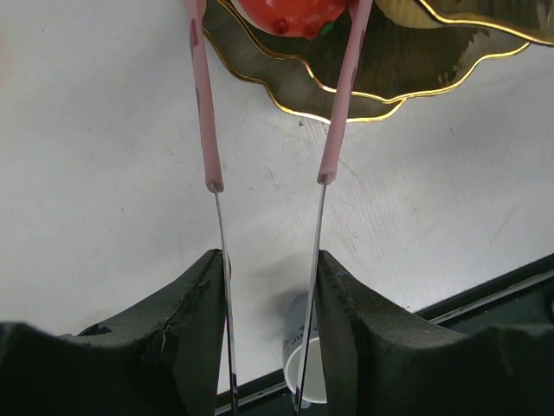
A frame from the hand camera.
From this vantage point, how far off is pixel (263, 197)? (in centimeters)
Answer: 35.5
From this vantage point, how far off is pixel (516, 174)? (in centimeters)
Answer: 36.6
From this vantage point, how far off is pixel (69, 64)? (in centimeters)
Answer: 31.2
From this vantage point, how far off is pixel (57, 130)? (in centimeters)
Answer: 32.5
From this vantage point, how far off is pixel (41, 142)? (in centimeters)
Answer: 32.7
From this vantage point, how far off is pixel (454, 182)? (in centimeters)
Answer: 36.4
